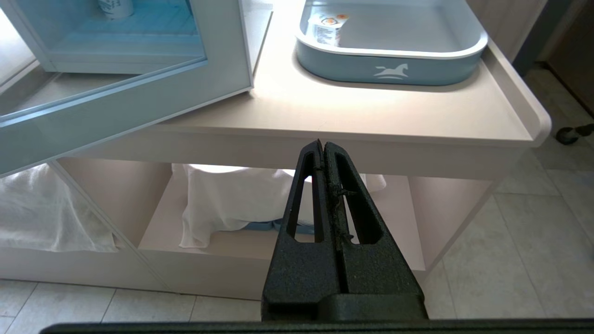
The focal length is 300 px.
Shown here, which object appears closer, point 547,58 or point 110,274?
point 110,274

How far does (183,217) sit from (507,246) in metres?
1.321

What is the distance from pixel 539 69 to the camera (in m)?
2.123

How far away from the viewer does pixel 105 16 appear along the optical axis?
592 mm

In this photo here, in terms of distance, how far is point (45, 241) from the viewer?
35.09 inches

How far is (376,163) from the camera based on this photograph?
0.493 metres

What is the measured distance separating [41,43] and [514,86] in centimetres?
78.8

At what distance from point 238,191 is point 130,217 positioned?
0.329 m

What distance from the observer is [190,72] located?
448 millimetres

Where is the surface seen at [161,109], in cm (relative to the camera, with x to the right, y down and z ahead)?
(-20.4, -8.9, 45.3)

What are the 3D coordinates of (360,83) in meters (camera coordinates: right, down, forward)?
(0.111, -0.149, 0.531)

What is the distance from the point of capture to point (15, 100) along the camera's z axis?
19.81 inches

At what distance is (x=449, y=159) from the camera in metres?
0.476

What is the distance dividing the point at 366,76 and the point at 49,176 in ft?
2.830

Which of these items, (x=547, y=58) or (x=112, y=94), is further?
(x=547, y=58)

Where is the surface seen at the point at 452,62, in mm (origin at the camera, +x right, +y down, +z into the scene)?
(255, -174, 494)

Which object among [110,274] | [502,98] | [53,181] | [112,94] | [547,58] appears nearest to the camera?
[112,94]

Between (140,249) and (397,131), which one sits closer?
(397,131)

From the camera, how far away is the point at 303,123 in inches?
18.28

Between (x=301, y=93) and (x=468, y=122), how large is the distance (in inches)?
10.56

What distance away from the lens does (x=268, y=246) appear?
2.845ft

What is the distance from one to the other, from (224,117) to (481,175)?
0.434m

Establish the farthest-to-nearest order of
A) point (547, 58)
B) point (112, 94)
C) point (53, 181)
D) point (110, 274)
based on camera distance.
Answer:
point (547, 58)
point (110, 274)
point (53, 181)
point (112, 94)
